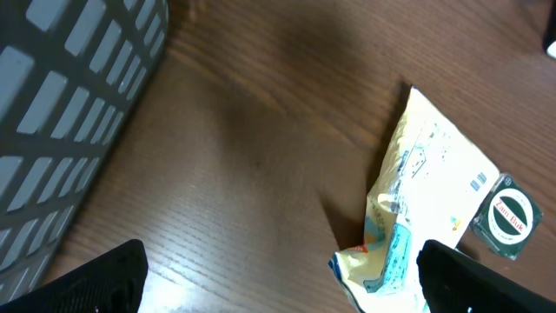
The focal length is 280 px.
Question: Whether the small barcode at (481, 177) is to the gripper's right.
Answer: yes

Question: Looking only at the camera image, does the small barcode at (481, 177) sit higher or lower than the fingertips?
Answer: The small barcode at (481, 177) is higher in the camera image.

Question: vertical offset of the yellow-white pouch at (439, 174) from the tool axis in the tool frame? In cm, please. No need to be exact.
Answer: You'd move 5 cm down.

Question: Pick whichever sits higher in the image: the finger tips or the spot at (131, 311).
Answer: In the image, the finger tips appear higher than the spot at (131, 311).

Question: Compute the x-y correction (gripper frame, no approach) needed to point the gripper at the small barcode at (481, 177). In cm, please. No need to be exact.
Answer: Go 19 cm right and 6 cm down.

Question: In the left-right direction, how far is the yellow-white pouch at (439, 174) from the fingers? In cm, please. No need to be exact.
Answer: 14 cm right, approximately.

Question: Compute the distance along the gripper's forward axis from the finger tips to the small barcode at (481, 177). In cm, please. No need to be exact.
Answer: It's 16 cm.

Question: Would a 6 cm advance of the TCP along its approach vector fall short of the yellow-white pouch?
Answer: yes

